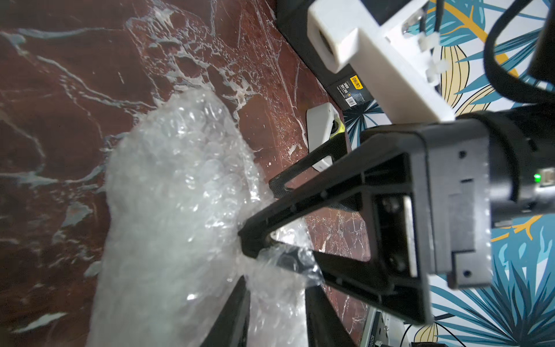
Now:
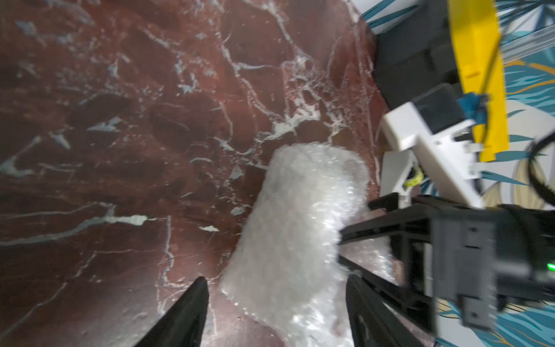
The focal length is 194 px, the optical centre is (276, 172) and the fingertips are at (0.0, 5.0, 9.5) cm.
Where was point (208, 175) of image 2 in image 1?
[6, 242]
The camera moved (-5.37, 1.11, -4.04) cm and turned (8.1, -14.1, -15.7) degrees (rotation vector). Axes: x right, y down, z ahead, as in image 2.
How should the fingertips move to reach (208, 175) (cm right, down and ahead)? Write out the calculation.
Match in image 1: (6, 242)
Lens distortion: small
Corrected for the turn = (6, 242) rotated by (-8.1, 14.1, 15.7) degrees = (97, 197)
Shift in x = 97 - 208 = -111 px
Pixels from centre = 97 - 276 = -179 px
Depth = (focal length · move right - pixels from centre · move ahead) / shift = (194 · (-5.37) - (-179) · (-4.04)) / (-111) = (-1041.78 - 723.16) / (-111) = -1764.94 / (-111) = 15.9 cm
Right of the camera = (x - centre x) · depth / focal length = (208 - 276) · 15.9 / 194 = -5.6 cm
Down from the camera = (y - centre y) · depth / focal length = (175 - 172) · 15.9 / 194 = 0.2 cm
Offset = (right, down, depth) - fingertips = (-5.6, 0.2, 15.9) - (0.0, 5.0, 9.5) = (-5.6, -4.8, 6.4) cm
Would closing now pinch that exact spot? no
